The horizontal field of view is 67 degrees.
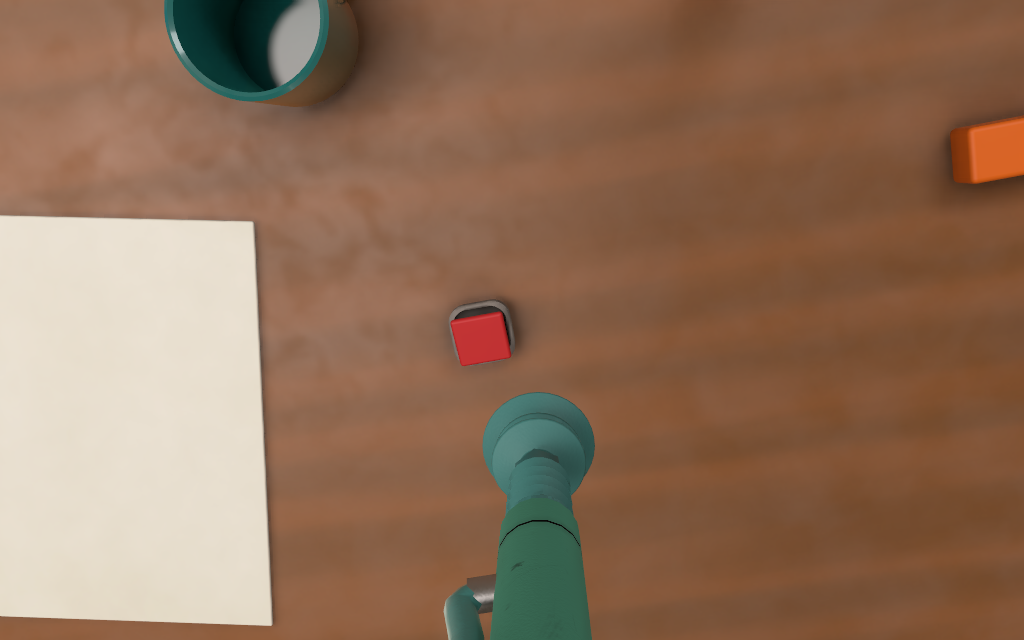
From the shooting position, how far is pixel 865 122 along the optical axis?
43.0cm

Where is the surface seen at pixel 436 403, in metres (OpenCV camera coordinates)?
(-0.046, 0.050, 0.470)

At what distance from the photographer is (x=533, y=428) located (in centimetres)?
21.2

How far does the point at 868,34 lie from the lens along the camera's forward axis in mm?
421

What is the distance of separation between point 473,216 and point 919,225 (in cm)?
25.3

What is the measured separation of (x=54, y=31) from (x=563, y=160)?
0.958 ft

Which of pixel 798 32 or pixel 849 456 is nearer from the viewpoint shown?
pixel 798 32

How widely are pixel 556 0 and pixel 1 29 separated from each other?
12.15 inches

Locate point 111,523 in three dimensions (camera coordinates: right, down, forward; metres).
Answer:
(-0.252, 0.128, 0.489)

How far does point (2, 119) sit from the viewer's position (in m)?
0.443

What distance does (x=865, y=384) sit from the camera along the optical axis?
1.511 ft

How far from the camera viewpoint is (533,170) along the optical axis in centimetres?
44.0

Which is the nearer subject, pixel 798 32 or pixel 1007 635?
pixel 798 32

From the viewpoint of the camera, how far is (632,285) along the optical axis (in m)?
0.452

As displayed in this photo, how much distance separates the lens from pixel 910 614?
0.490 m

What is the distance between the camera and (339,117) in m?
0.437

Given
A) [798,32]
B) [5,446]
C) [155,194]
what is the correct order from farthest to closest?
[5,446] > [155,194] > [798,32]

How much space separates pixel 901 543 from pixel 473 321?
11.79 inches

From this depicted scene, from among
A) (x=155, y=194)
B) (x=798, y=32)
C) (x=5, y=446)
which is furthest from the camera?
(x=5, y=446)

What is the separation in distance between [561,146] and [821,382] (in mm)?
207

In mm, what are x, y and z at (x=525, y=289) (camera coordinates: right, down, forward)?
(8, -18, 454)

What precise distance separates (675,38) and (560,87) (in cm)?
6.7

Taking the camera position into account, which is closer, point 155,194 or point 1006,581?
point 155,194
